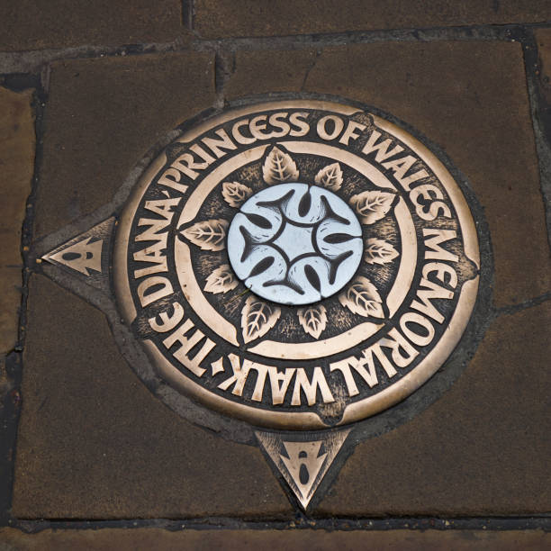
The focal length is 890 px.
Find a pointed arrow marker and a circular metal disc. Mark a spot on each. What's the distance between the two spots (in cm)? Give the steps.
Pointed arrow marker: at (302, 459), depth ≈ 88.1 cm
Circular metal disc: at (297, 265), depth ≈ 93.7 cm
Difference in the image plane ≈ 19.2 cm
Depth difference = 93.7 - 88.1 = 5.6 cm
Straight-line distance = √(difference in the image plane² + depth difference²) = √(19.2² + 5.6²) = 20.0 cm
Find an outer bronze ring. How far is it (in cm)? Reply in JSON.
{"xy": [354, 408], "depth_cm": 89.5}
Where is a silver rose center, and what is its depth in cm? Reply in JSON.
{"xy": [294, 243], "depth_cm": 94.7}
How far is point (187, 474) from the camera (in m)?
0.883
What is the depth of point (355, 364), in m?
0.905
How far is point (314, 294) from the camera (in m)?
0.924
